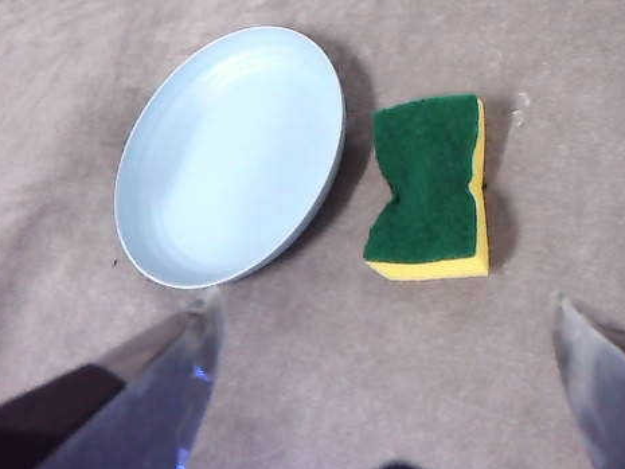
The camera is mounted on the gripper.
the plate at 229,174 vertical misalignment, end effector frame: Down by 3 inches.
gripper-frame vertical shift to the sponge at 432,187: Down by 2 inches.
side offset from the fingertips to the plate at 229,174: Left by 5 inches.
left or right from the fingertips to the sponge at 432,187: Right.
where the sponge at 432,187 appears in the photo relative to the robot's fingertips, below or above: Above.
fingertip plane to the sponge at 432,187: 8 inches.
